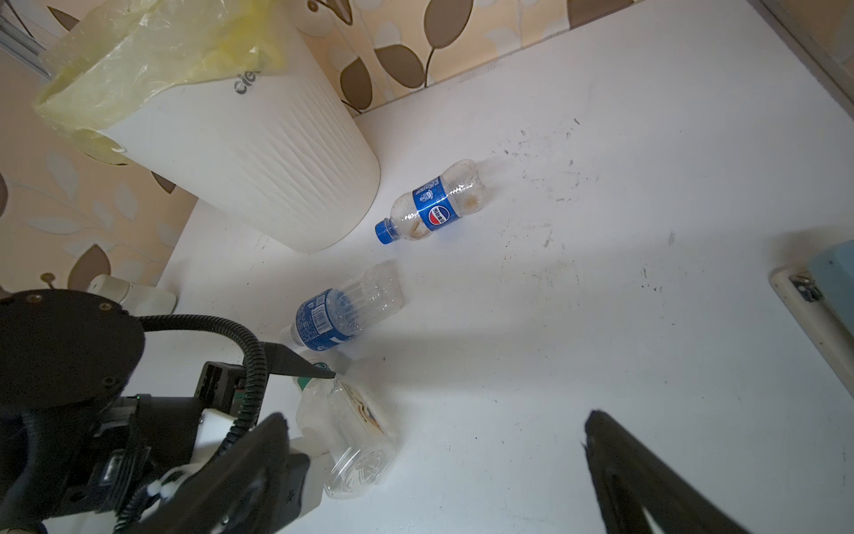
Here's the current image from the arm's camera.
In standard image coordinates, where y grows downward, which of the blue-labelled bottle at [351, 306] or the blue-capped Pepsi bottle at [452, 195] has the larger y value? the blue-labelled bottle
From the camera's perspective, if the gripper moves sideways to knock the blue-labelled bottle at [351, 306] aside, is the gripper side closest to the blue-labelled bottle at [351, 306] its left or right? left
